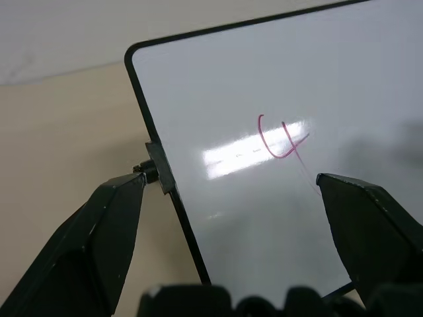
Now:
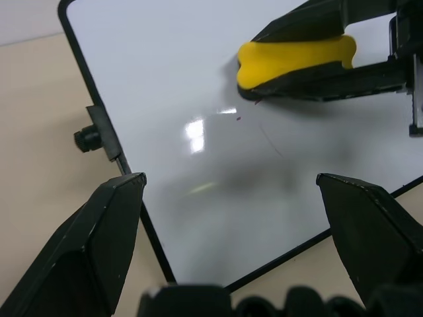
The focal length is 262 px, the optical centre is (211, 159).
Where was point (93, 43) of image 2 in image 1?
[153, 87]
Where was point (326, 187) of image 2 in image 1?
on the gripper
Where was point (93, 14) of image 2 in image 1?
[155, 63]
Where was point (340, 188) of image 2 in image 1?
on the gripper
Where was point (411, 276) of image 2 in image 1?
on the gripper
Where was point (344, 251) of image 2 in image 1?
on the gripper
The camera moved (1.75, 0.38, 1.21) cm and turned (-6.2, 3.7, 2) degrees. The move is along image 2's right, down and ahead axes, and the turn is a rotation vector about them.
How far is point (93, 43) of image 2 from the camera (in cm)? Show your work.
Match in image 1: (153, 87)
Lens distortion: small
Without the rotation = (153, 87) rotated by (6.2, -3.7, -2) degrees = (129, 56)
Shift in x = 129 - 93 = 36 px
Pixels from centre = 129 - 211 = -82 px
Depth = (focal length * move right - pixels from centre * move ahead) / shift = (262 * 1.75 - (-82) * 1.21) / 36 = (458.5 - (-99.22)) / 36 = 557.72 / 36 = 15.5 cm
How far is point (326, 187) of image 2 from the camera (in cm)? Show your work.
Match in image 1: it moves with the camera, so can't triangulate
Depth ≈ 10.3 cm
